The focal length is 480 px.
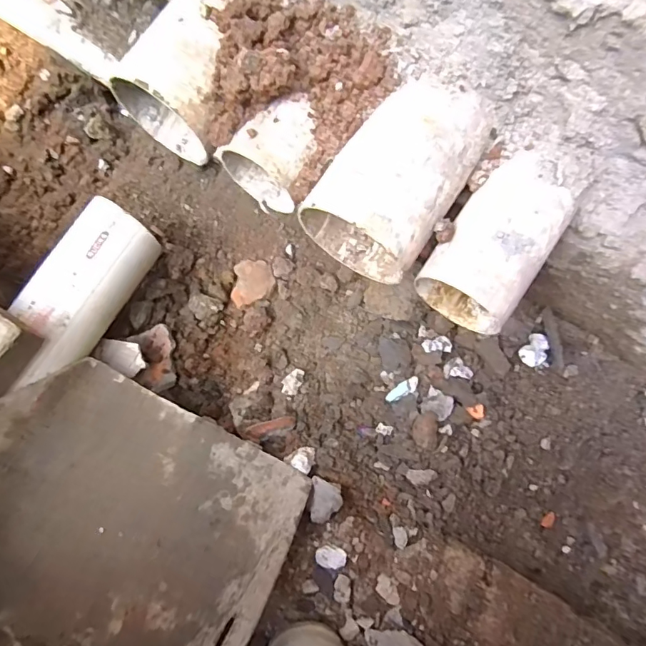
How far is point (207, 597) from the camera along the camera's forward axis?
0.49 metres

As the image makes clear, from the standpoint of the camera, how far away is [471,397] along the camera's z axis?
59.3cm

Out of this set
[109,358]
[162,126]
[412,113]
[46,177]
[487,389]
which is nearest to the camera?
[412,113]

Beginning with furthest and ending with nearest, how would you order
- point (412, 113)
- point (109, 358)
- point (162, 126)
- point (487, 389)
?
point (109, 358) > point (487, 389) > point (162, 126) > point (412, 113)

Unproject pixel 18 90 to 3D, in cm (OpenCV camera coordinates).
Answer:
(-57.9, -44.1, 90.6)

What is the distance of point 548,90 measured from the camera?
1.339ft

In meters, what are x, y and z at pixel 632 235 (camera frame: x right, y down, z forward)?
(0.294, -0.083, 0.457)

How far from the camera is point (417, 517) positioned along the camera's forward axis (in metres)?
0.55

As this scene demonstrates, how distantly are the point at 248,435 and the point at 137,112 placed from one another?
0.40 m

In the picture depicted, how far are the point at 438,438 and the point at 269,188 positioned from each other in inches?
13.75

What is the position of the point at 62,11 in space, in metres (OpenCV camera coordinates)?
(-0.441, -0.527, 0.809)

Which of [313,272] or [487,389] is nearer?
[487,389]

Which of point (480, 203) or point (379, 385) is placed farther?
point (379, 385)

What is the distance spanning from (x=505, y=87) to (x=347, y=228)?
190 millimetres

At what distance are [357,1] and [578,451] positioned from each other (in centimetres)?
58.5

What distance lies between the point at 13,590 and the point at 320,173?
0.54 metres

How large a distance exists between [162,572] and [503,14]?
2.042 feet

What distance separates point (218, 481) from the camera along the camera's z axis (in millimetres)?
562

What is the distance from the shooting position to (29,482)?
568 millimetres

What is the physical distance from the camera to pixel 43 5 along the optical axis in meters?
0.82

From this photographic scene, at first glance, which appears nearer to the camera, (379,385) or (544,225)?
(544,225)

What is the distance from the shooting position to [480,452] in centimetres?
58.6

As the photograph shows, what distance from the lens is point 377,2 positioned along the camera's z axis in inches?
16.95
